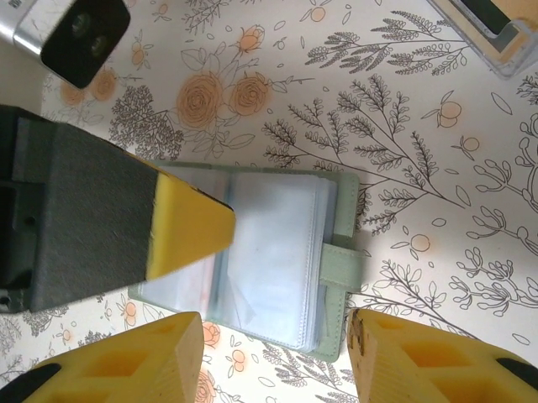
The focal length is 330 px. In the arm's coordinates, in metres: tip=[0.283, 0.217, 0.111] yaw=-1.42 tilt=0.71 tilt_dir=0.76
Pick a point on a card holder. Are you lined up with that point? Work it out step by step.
Card holder: at (339, 270)
Spot straight below the gripper: (345, 287)
Error right in the image ~ -0.003 m
Error up in the image ~ 0.009 m
Image right, in the arm's axes = (cos(yaw), sin(yaw)) = (cos(-1.42), sin(-1.42)) = (0.150, -0.989)
Image up, in the arm's axes = (-sin(yaw), cos(yaw)) = (0.989, 0.150)
Move = error right * image right + error up * image up = -0.003 * (0.150, -0.989) + 0.009 * (0.989, 0.150) = (0.008, 0.004) m
New position = tip + move = (0.283, 0.217) + (0.008, 0.004) = (0.291, 0.221) m
Distance to move = sqrt(0.008**2 + 0.004**2) = 0.009 m
Lined up (within 0.02 m)? 0.009 < 0.02, so yes
